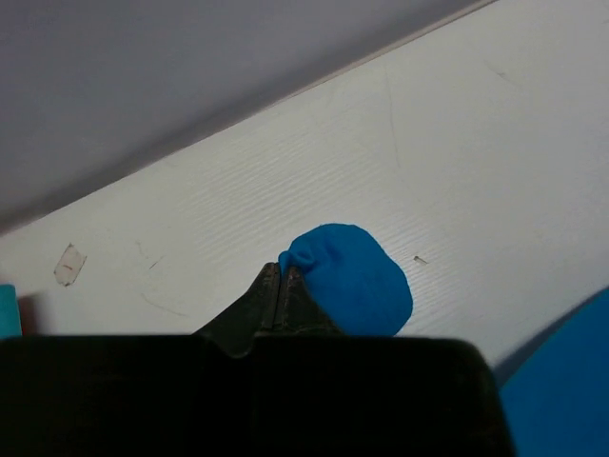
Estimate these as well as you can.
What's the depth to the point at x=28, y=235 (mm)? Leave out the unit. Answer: 300
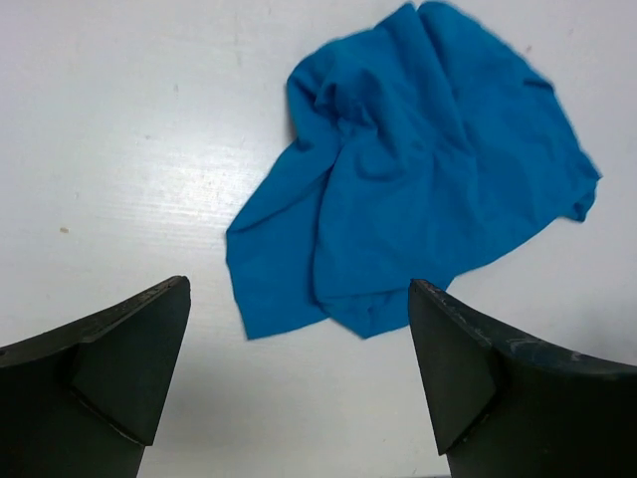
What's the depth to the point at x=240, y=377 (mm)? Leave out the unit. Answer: 338
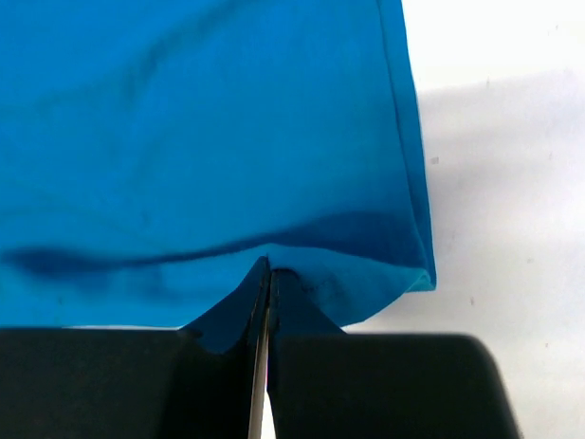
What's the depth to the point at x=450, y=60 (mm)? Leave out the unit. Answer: 167
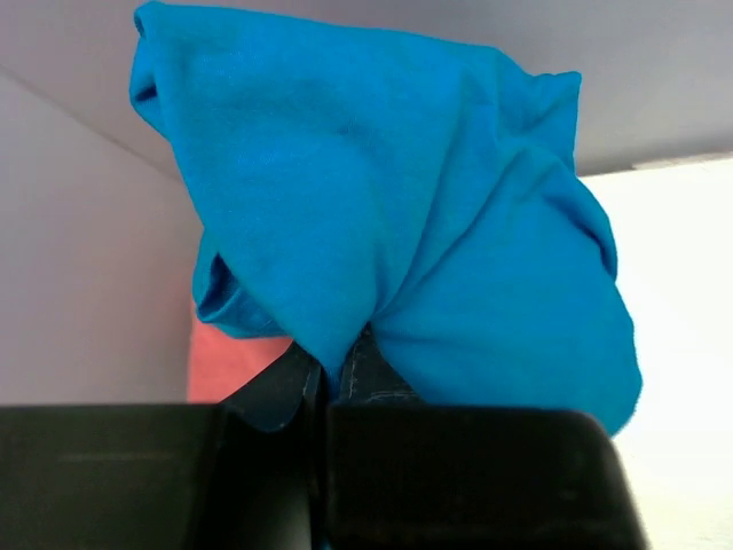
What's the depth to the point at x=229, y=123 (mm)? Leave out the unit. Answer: 123
